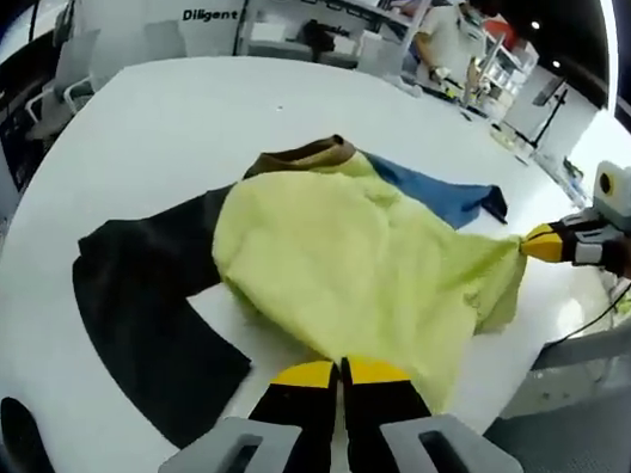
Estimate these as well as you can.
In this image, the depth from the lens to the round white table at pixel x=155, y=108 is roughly 37.9 centimeters.
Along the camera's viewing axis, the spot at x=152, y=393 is 12.5 centimeters out.
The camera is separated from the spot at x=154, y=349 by 14.4 centimeters.
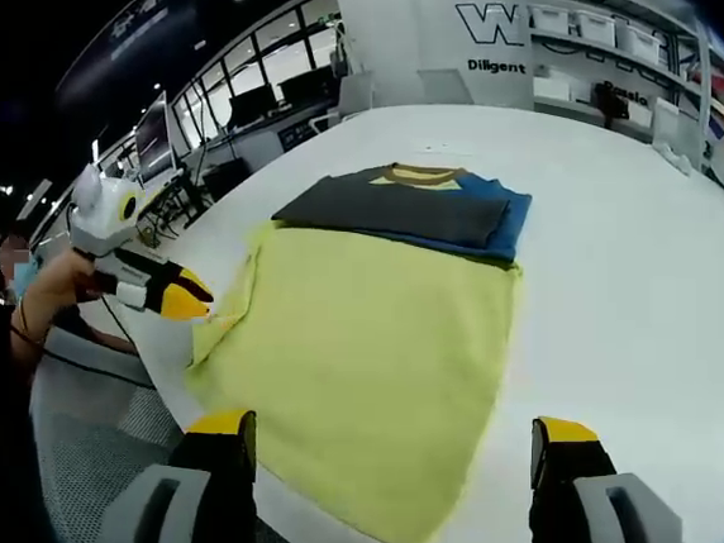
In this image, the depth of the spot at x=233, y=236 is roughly 41.8 centimeters.
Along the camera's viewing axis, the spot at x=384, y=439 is 14.3 centimeters out.
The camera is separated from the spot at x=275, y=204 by 46.1 centimeters.
